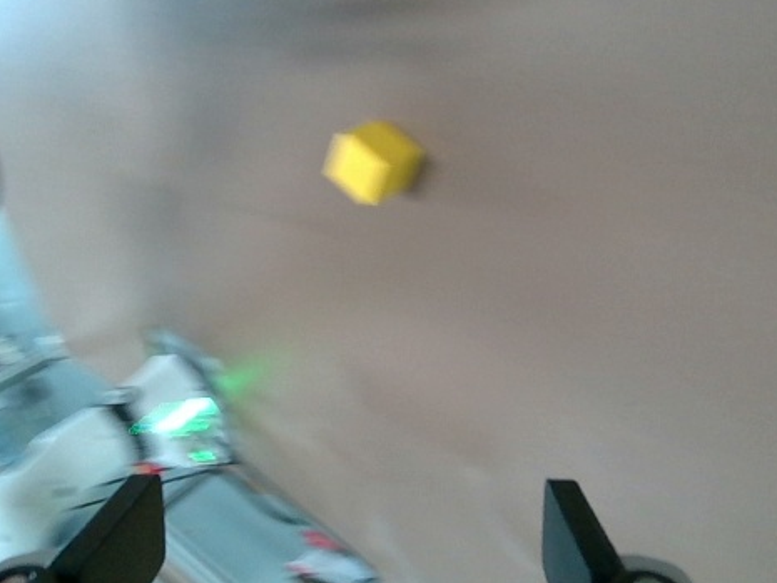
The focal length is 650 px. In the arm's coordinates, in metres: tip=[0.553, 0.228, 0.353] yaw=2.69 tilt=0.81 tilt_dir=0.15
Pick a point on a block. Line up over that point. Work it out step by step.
Block: pixel (375, 162)
Going straight down, the gripper lands at: (756, 127)
Offset right in the image ≈ -0.267 m
Offset up in the image ≈ -0.076 m
Image right, in the arm's axes = (cos(yaw), sin(yaw)) = (cos(2.69), sin(2.69)) = (-0.900, 0.436)
Image up, in the arm's axes = (-sin(yaw), cos(yaw)) = (-0.436, -0.900)
Move = offset right × image right + offset up × image up = -0.267 × (-0.900, 0.436) + (-0.076) × (-0.436, -0.900) = (0.273, -0.048) m
Target = tip + move = (0.553, 0.228) + (0.273, -0.048) = (0.826, 0.180) m
Distance to move = √(0.273² + (-0.048)²) = 0.277 m
Lined up already (within 0.02 m)? 0.277 ≥ 0.02, so no
